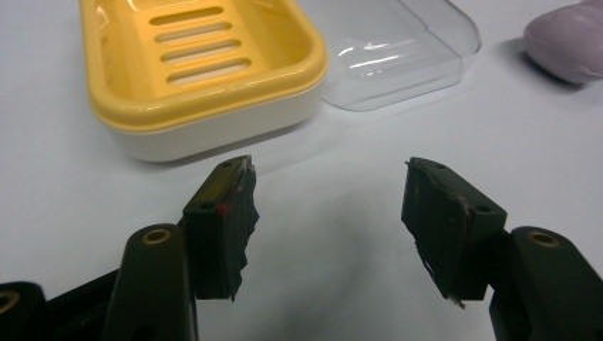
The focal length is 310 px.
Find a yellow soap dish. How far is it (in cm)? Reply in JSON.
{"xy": [208, 67], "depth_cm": 15.9}
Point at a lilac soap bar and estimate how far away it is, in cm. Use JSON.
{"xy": [563, 33], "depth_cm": 16.4}
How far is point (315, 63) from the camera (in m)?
0.124
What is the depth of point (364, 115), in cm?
15.8
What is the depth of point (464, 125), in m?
0.158
